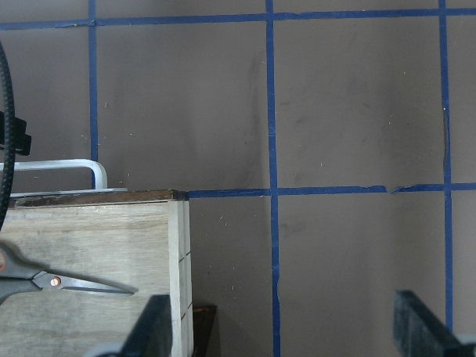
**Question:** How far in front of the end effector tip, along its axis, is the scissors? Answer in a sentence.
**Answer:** To be level with the scissors, the gripper must still advance 19.4cm.

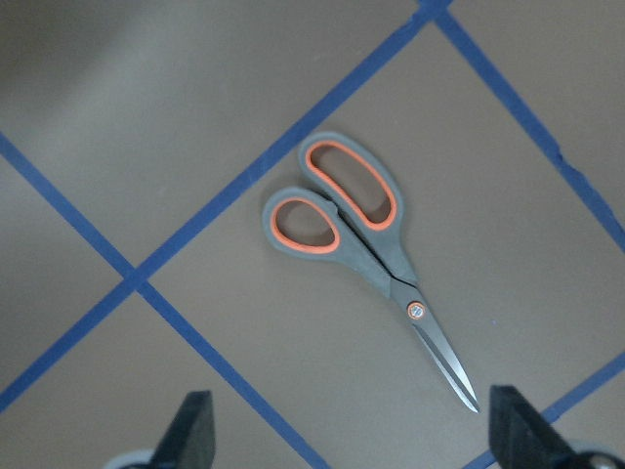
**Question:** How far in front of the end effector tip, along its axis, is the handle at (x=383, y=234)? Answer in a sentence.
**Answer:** To be level with the handle at (x=383, y=234), the gripper must still advance 11.6cm.

